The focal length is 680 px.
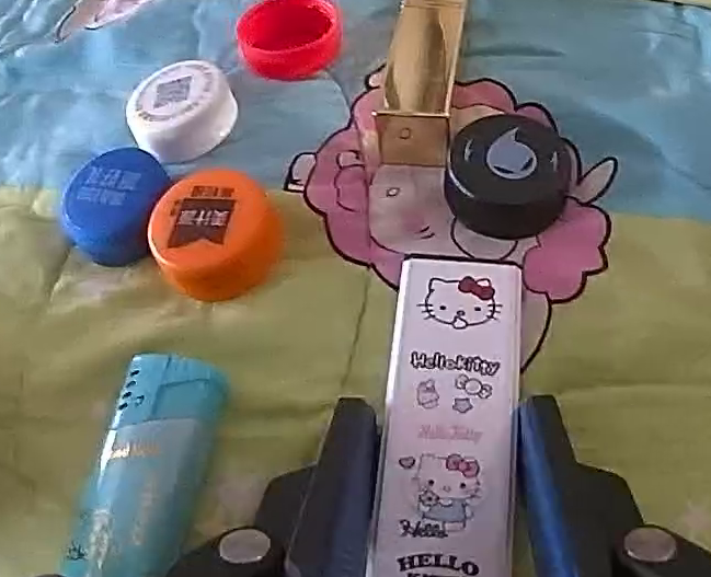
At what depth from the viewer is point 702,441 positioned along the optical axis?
119 mm

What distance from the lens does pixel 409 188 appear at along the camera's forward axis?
161mm

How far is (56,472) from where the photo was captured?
5.31 inches

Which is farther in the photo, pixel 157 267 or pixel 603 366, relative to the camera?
pixel 157 267

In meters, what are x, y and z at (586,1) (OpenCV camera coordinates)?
(0.072, -0.091, 0.191)

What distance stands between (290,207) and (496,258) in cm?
5.1

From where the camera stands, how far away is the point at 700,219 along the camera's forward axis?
5.72 inches

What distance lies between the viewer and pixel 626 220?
14.8 cm

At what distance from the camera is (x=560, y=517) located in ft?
0.28

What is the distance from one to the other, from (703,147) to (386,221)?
0.09m

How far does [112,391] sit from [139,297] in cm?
2.4

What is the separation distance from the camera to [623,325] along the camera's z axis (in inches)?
5.29

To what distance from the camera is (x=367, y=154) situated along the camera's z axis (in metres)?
0.17

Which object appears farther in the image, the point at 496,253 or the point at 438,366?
the point at 496,253

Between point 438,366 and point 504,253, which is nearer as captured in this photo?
point 438,366

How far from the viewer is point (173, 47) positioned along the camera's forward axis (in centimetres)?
20.2

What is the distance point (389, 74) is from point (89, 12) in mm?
138

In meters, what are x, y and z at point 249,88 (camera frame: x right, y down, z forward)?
(-0.032, -0.057, 0.187)

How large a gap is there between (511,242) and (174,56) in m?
0.12

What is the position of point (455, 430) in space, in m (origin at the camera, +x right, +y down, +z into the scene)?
(0.018, 0.026, 0.119)

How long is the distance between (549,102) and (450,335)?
0.255 feet
